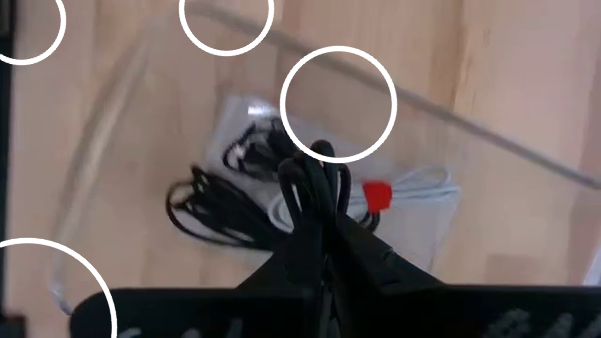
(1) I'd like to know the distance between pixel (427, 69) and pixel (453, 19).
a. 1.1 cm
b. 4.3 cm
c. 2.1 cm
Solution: b.
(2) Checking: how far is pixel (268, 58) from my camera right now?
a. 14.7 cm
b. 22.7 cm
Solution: b.
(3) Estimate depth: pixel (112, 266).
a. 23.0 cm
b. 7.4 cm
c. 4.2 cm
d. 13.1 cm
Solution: a.
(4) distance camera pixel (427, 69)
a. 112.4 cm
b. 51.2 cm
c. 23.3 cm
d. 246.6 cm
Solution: c.
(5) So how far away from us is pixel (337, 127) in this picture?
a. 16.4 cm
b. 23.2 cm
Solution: b.
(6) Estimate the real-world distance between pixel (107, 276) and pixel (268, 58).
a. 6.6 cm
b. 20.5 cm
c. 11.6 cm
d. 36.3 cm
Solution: b.
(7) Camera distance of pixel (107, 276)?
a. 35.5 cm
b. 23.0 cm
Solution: b.
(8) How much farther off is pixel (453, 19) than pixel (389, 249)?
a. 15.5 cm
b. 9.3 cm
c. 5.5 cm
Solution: a.
